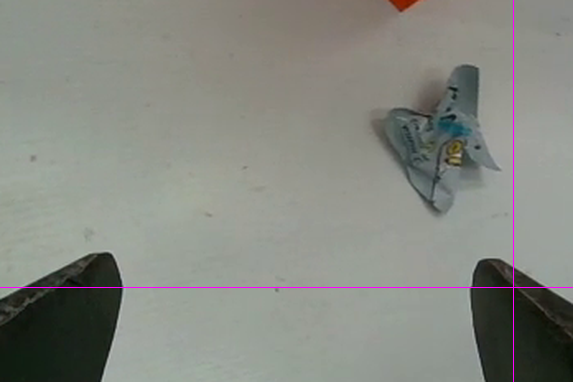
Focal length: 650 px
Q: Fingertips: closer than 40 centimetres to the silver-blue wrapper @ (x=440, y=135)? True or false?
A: true
